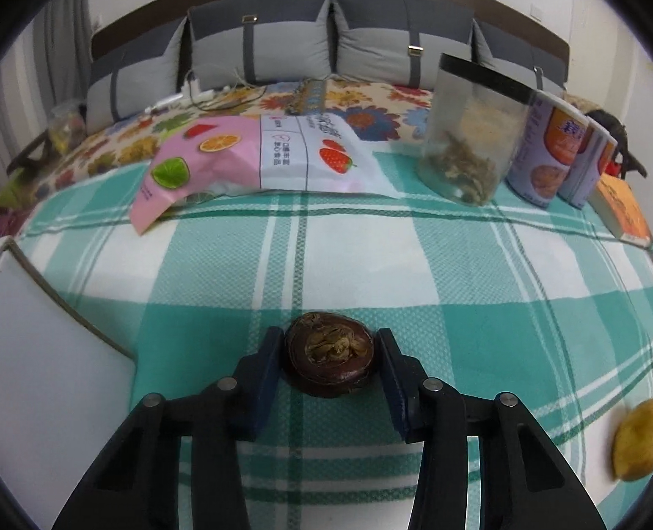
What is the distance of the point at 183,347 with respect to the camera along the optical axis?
0.122 metres

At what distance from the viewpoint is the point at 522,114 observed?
0.135 m

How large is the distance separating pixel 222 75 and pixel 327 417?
40.42 inches

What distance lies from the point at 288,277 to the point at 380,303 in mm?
55

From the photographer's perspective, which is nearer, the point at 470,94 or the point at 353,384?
the point at 353,384

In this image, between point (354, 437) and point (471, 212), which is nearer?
point (354, 437)

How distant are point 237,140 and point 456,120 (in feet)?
0.550

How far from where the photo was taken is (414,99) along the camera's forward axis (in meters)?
0.645

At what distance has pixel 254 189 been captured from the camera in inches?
7.32

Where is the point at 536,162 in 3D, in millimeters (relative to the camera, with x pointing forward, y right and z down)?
(180, 206, -101)

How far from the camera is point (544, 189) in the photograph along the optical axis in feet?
0.627

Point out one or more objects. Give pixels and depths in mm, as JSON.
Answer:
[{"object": "small dark fruit", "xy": [330, 360], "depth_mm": 102}, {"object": "bed", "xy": [458, 258], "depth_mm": 159}]

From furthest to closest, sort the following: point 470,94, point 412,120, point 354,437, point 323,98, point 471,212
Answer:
1. point 323,98
2. point 412,120
3. point 471,212
4. point 470,94
5. point 354,437

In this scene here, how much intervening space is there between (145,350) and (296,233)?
0.123 m

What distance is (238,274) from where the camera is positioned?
152 mm

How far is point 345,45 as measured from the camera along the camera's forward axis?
0.691 metres

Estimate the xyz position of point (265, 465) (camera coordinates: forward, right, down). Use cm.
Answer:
(8.7, -2.7, 8.8)

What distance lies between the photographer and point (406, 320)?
0.132 meters
